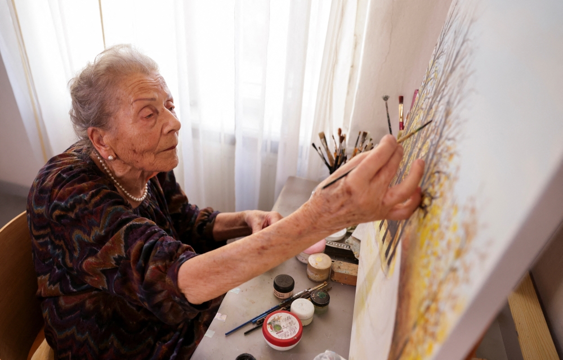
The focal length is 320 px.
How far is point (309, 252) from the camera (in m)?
0.994
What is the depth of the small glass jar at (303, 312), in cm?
79.6
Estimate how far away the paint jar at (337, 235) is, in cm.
108.7
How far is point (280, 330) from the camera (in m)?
0.748
